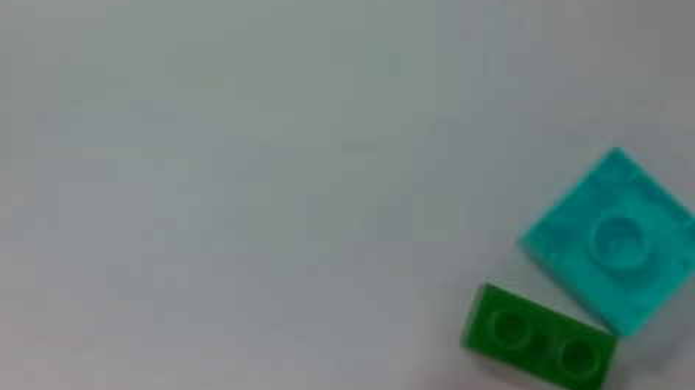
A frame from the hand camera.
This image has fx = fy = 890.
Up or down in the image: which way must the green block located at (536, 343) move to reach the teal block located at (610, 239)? Up.
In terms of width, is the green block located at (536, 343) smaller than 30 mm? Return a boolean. True
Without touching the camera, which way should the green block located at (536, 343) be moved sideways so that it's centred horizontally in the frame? Left.
